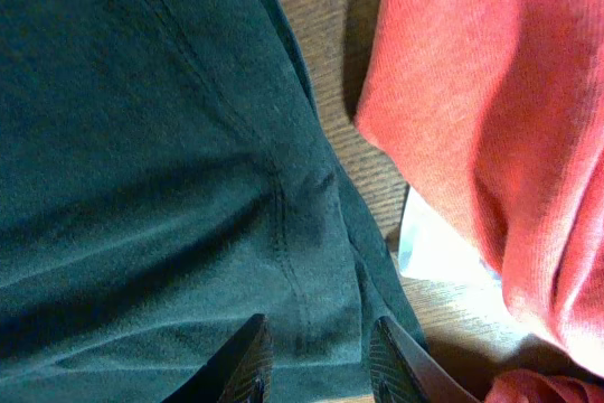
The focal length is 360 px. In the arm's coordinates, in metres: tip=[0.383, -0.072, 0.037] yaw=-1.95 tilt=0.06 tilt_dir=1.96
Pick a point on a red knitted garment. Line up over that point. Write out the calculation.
Red knitted garment: at (525, 147)
Going straight down, the gripper lands at: (324, 253)
Gap right in the picture ≈ 0.054 m
Gap up in the picture ≈ 0.043 m
Picture right, in the arm's axes = (cos(yaw), sin(yaw)) = (cos(-1.95), sin(-1.95)) = (-0.370, -0.929)
Picture up, in the arm's axes = (-sin(yaw), cos(yaw)) = (0.929, -0.370)
Move = gap right × picture right + gap up × picture up = 0.054 × (-0.370, -0.929) + 0.043 × (0.929, -0.370) = (0.020, -0.066) m
Goal = tip + move = (0.383, -0.072) + (0.020, -0.066) = (0.403, -0.138) m
Length of the move = √(0.020² + (-0.066)²) = 0.069 m
Lined up to begin with (within 0.02 m)? 0.069 ≥ 0.02, so no
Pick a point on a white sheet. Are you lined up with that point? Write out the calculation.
White sheet: at (435, 252)
Going straight down, the gripper lands at: (324, 253)
Gap right in the picture ≈ 0.039 m
Gap up in the picture ≈ -0.002 m
Picture right, in the arm's axes = (cos(yaw), sin(yaw)) = (cos(-1.95), sin(-1.95)) = (-0.370, -0.929)
Picture up, in the arm's axes = (-sin(yaw), cos(yaw)) = (0.929, -0.370)
Move = gap right × picture right + gap up × picture up = 0.039 × (-0.370, -0.929) + (-0.002) × (0.929, -0.370) = (-0.016, -0.035) m
Goal = tip + move = (0.383, -0.072) + (-0.016, -0.035) = (0.367, -0.107) m
Length of the move = √((-0.016)² + (-0.035)²) = 0.038 m
Lined up (within 0.02 m)? 0.038 ≥ 0.02, so no
